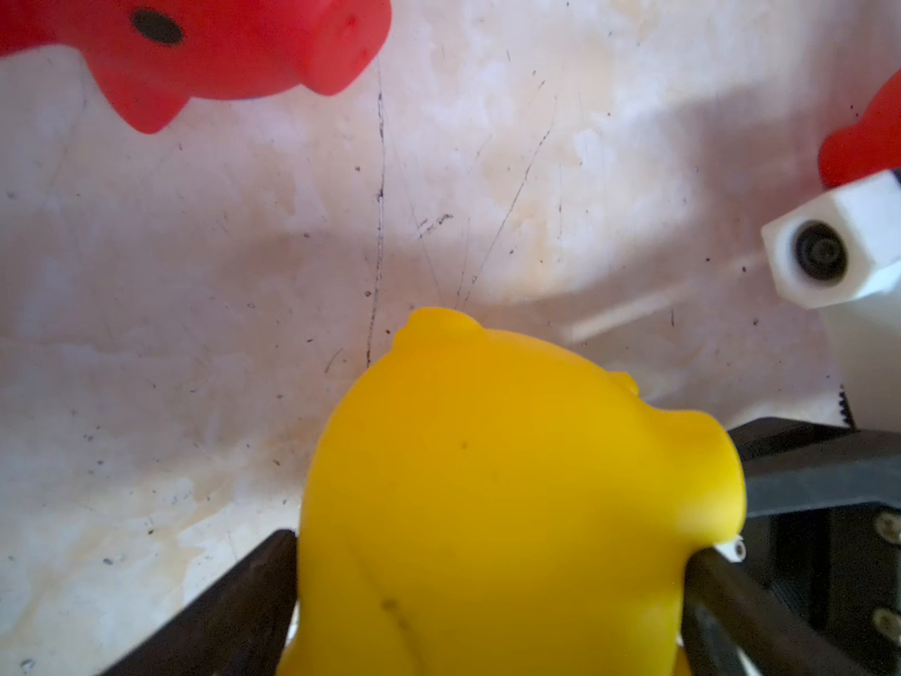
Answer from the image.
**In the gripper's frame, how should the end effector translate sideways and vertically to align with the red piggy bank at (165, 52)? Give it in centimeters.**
left by 6.3 / up by 10.1

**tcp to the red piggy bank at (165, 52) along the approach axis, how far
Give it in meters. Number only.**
0.030

